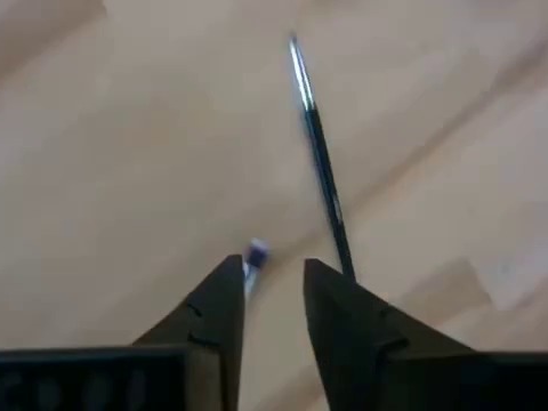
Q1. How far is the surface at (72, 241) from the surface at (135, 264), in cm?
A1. around 3.0 cm

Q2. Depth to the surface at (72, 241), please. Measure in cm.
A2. around 16.1 cm

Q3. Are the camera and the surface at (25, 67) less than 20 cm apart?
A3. yes

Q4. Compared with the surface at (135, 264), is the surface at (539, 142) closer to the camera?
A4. no

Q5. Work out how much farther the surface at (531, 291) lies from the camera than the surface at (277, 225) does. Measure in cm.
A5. around 3.0 cm

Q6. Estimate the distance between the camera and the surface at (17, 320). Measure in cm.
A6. around 15.9 cm

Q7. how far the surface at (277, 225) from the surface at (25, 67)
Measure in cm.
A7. around 13.3 cm

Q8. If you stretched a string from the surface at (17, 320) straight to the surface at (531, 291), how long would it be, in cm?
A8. around 26.2 cm

